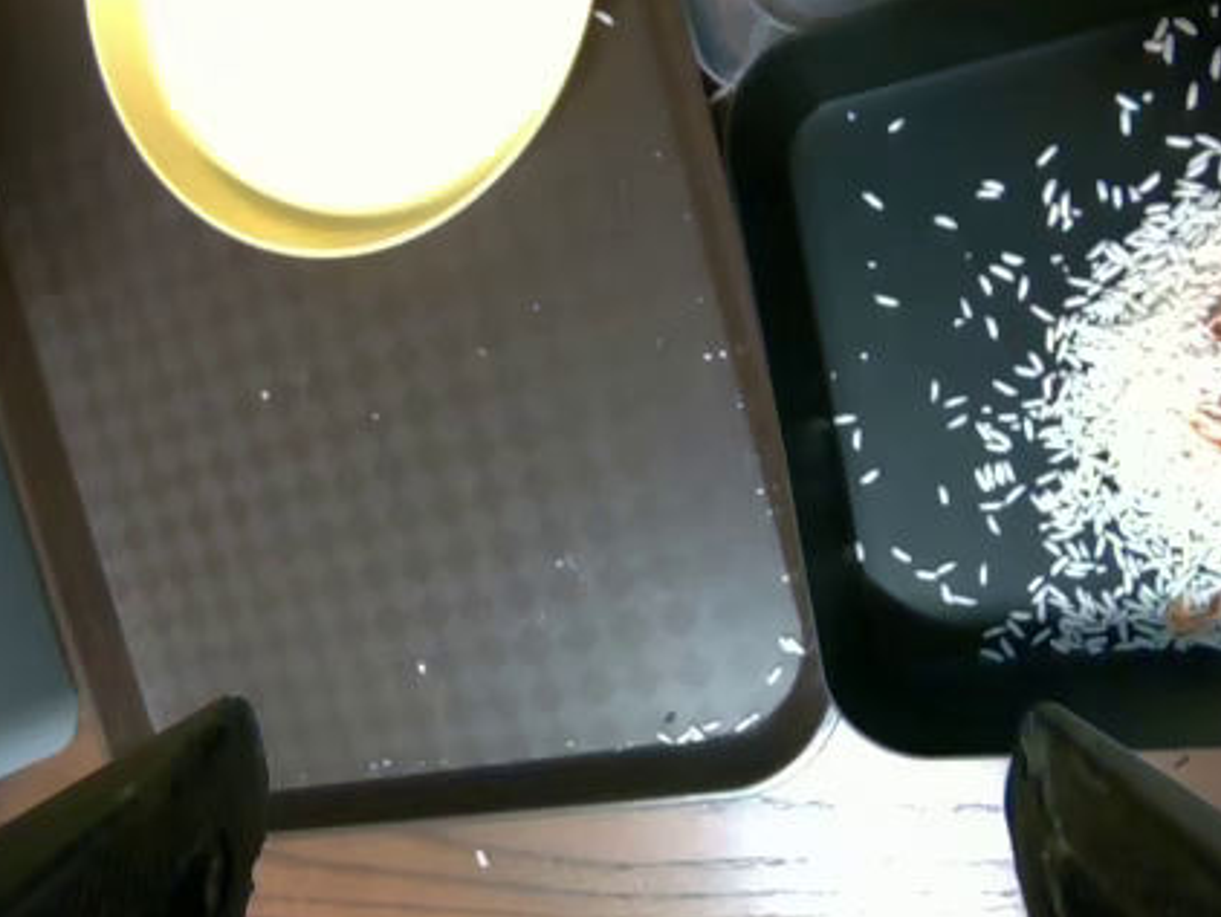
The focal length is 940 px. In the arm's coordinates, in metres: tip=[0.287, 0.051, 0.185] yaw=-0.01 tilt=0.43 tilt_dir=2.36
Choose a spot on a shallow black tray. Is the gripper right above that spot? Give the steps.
Shallow black tray: pixel (996, 59)
Going straight down, the gripper lands at: (833, 480)
Gap right in the picture: about 0.039 m
Gap up in the picture: about 0.115 m
Picture right, in the arm's axes = (cos(yaw), sin(yaw)) = (cos(-0.01), sin(-0.01)) = (1.000, -0.010)
Picture up, in the arm's axes = (-sin(yaw), cos(yaw)) = (0.010, 1.000)
Move = gap right * picture right + gap up * picture up = 0.039 * (1.000, -0.010) + 0.115 * (0.010, 1.000) = (0.040, 0.115) m
New position = tip + move = (0.287, 0.051) + (0.040, 0.115) = (0.327, 0.166) m
Distance to move = sqrt(0.040^2 + 0.115^2) = 0.122 m
Lined up (within 0.02 m)? 0.122 >= 0.02, so no
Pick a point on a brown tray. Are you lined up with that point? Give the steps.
Brown tray: pixel (397, 470)
Going straight down, the gripper lands at: (833, 480)
Gap right in the picture: about -0.148 m
Gap up in the picture: about -0.006 m
Picture right, in the arm's axes = (cos(yaw), sin(yaw)) = (cos(-0.01), sin(-0.01)) = (1.000, -0.010)
Picture up, in the arm's axes = (-sin(yaw), cos(yaw)) = (0.010, 1.000)
Move = gap right * picture right + gap up * picture up = -0.148 * (1.000, -0.010) + (-0.006) * (0.010, 1.000) = (-0.148, -0.005) m
New position = tip + move = (0.287, 0.051) + (-0.148, -0.005) = (0.139, 0.046) m
Distance to move = sqrt((-0.148)^2 + (-0.005)^2) = 0.148 m
Lined up (within 0.02 m)? 0.148 >= 0.02, so no
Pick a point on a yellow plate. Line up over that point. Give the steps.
Yellow plate: pixel (334, 56)
Going straight down, the gripper lands at: (833, 480)
Gap right in the picture: about -0.165 m
Gap up in the picture: about 0.131 m
Picture right, in the arm's axes = (cos(yaw), sin(yaw)) = (cos(-0.01), sin(-0.01)) = (1.000, -0.010)
Picture up, in the arm's axes = (-sin(yaw), cos(yaw)) = (0.010, 1.000)
Move = gap right * picture right + gap up * picture up = -0.165 * (1.000, -0.010) + 0.131 * (0.010, 1.000) = (-0.164, 0.133) m
New position = tip + move = (0.287, 0.051) + (-0.164, 0.133) = (0.123, 0.184) m
Distance to move = sqrt((-0.164)^2 + 0.133^2) = 0.211 m
Lined up to begin with (within 0.02 m)? 0.211 >= 0.02, so no
